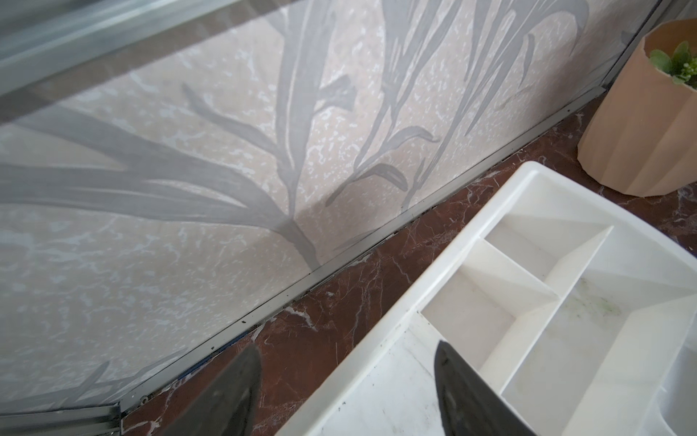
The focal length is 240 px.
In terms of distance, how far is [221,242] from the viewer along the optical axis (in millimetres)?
294

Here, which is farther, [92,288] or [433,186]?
[433,186]

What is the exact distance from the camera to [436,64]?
11.42 inches

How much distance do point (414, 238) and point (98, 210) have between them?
409 millimetres

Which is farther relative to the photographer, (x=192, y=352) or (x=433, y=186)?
(x=433, y=186)

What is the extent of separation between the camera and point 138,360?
35.5 centimetres

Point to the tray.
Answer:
[528, 177]

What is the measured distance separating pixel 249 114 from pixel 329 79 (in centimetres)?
8.1

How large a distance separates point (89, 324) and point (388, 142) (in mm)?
403

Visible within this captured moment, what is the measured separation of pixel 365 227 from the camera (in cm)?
45.9

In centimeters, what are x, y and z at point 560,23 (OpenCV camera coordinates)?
(32.1, -27.2, 36.6)

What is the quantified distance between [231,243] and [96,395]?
312 mm

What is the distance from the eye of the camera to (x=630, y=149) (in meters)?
0.38

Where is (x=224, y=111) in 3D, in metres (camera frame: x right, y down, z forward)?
(-0.100, -0.080, 0.199)

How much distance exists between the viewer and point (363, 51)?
22.9cm

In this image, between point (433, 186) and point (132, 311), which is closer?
point (132, 311)

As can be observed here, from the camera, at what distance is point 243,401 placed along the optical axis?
0.08 metres

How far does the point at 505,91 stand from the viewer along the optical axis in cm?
41.0
